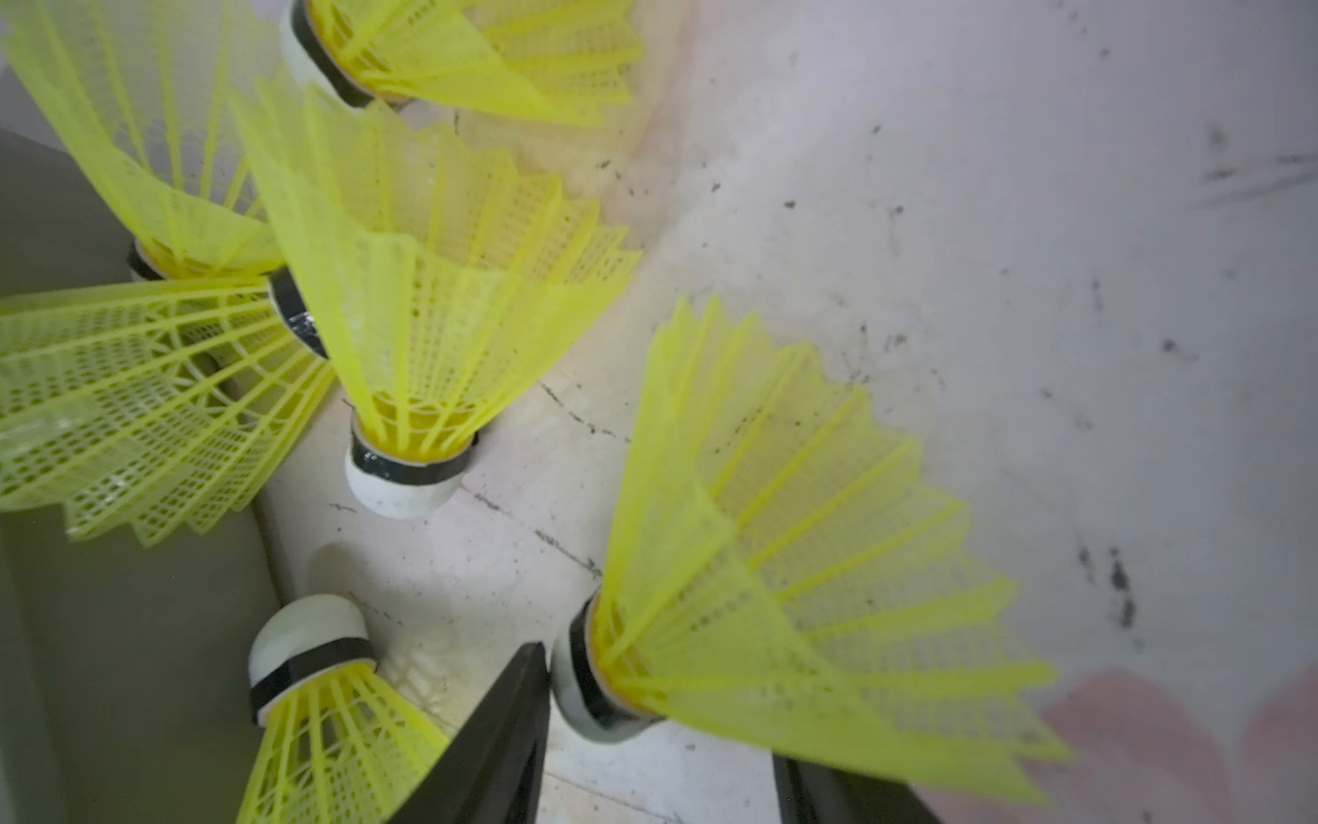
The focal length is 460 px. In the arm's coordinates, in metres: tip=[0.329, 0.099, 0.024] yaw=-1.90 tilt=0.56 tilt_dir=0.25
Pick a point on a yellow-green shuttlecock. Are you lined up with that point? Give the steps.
Yellow-green shuttlecock: pixel (162, 384)
Going straight down, the gripper lands at: (655, 666)
Gap right in the image ≈ -0.097 m
Gap up in the image ≈ 0.053 m
Image right, in the arm's axes = (cos(yaw), sin(yaw)) = (cos(-1.90), sin(-1.90)) = (-0.323, -0.946)
Image up, in the arm's axes = (-sin(yaw), cos(yaw)) = (0.946, -0.323)
Move = gap right × image right + gap up × image up = -0.097 × (-0.323, -0.946) + 0.053 × (0.946, -0.323) = (0.081, 0.075) m
New position = tip + move = (0.329, 0.099) + (0.081, 0.075) = (0.410, 0.174) m
Length of the move = √(0.081² + 0.075²) = 0.110 m
Lined up (within 0.02 m)? 0.110 ≥ 0.02, so no
